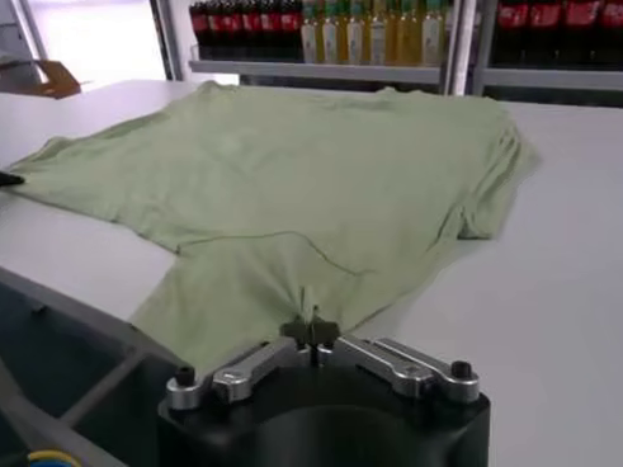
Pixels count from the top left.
Question: I'd like the distance from the camera to the surface at (50, 281).
Answer: 32.3 cm

Question: The surface at (562, 388) and the surface at (518, 56): distance?
Answer: 105.6 cm

Question: please estimate depth for the surface at (518, 56)
Answer: 105.4 cm

Question: For the log: distance between the surface at (0, 31) and the surface at (50, 281)?
Answer: 331.3 cm

